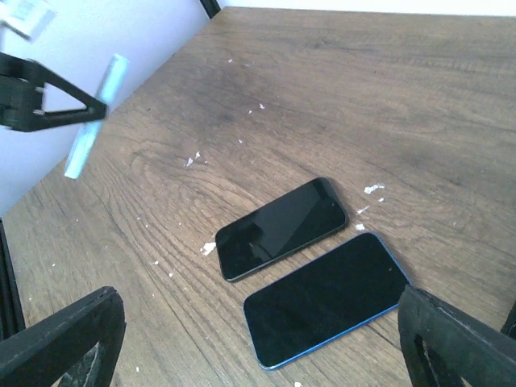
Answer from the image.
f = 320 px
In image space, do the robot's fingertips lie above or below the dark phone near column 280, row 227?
below

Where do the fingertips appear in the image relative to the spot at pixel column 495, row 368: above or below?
above

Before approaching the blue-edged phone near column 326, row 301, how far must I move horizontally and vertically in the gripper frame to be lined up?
2.3 inches right, 5.2 inches down

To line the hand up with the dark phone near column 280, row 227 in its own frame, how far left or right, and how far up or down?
0.9 inches right, 4.2 inches down

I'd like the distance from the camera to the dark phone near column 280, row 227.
13.4 inches

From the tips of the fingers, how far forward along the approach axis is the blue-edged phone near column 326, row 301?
5.5 inches

